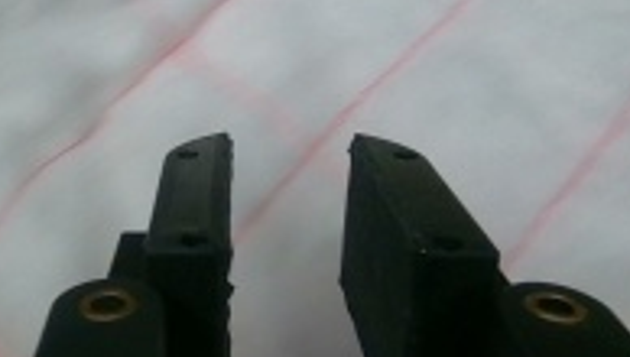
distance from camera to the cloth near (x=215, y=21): 0.191 m.
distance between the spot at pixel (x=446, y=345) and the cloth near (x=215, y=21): 0.135 m.
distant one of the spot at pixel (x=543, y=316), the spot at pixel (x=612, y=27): The spot at pixel (x=612, y=27).
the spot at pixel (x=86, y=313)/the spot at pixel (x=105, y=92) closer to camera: The spot at pixel (x=86, y=313).
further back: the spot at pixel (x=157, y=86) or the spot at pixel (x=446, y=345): The spot at pixel (x=157, y=86).
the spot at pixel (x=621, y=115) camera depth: 0.186 m.
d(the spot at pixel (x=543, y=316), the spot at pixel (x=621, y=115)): 0.128 m.
